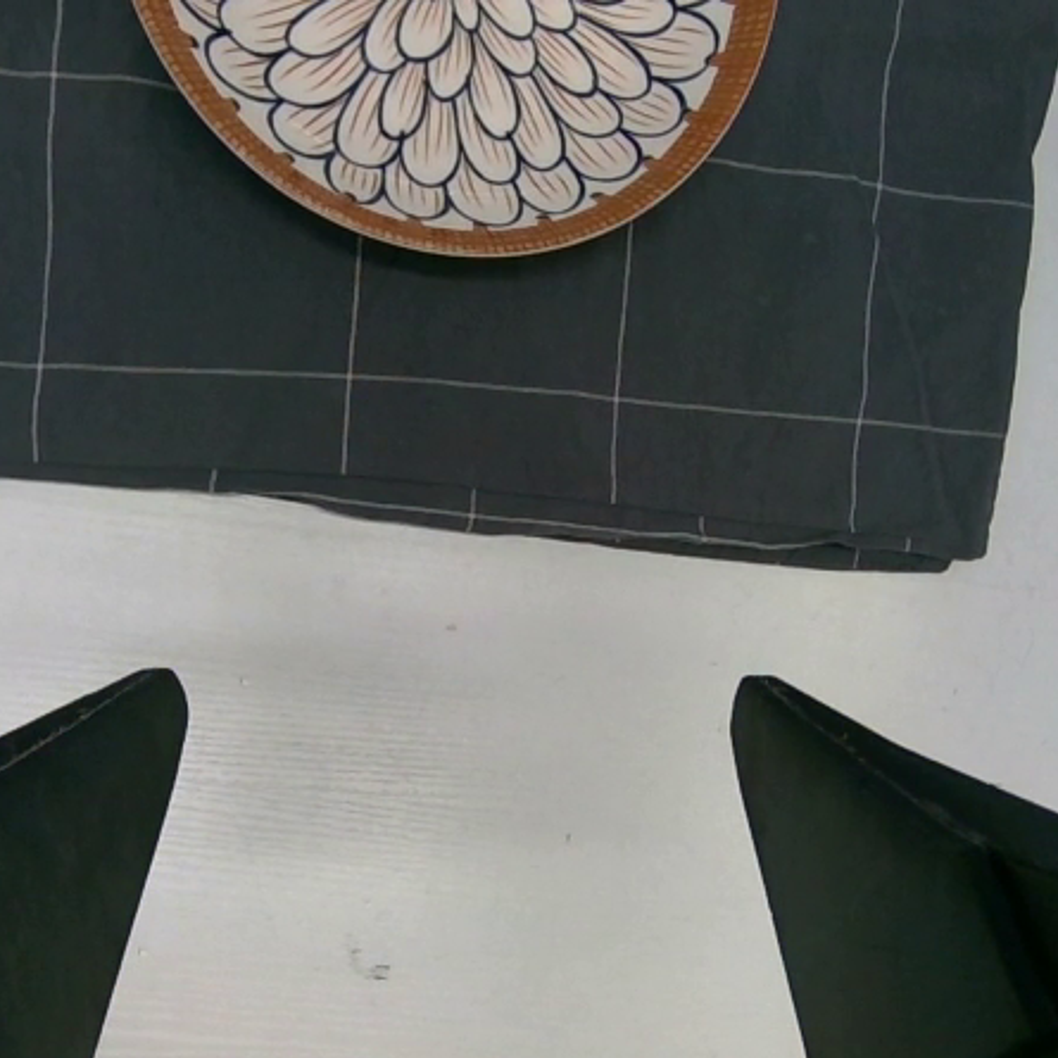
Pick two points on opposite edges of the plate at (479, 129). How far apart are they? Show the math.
True size ≈ 16.0 cm
Opposite edges: (215, 128), (726, 128)
Apparent size = 726 − 215 = 511 px
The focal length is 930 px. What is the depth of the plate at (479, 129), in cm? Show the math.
Distance = focal length × true size ÷ apparent size = 930 × 16.0 ÷ 511 = 29.1 cm
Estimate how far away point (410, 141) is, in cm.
30.2
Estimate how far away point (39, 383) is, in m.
0.29
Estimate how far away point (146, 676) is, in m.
0.14
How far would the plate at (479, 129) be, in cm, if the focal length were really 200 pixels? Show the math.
Distance = focal length × true size ÷ apparent size = 200 × 16.0 ÷ 511 = 6.3 cm
